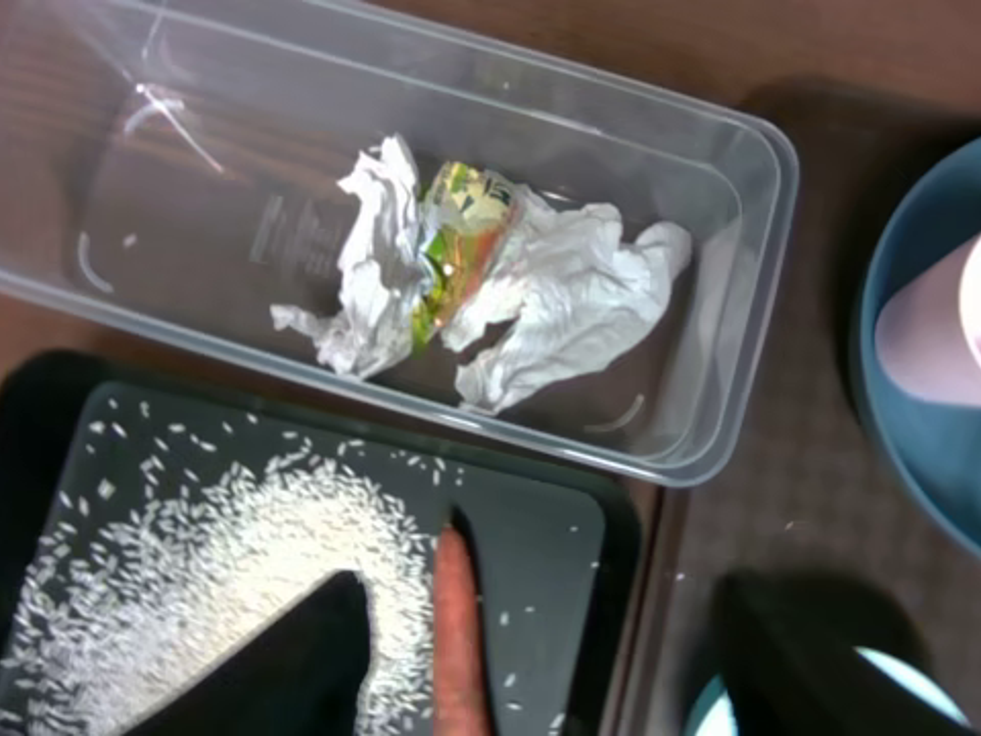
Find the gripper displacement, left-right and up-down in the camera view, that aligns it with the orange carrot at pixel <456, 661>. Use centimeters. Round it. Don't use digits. left by three centimetres and down by sixteen centimetres
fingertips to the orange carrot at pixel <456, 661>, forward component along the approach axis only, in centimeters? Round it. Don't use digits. twelve centimetres
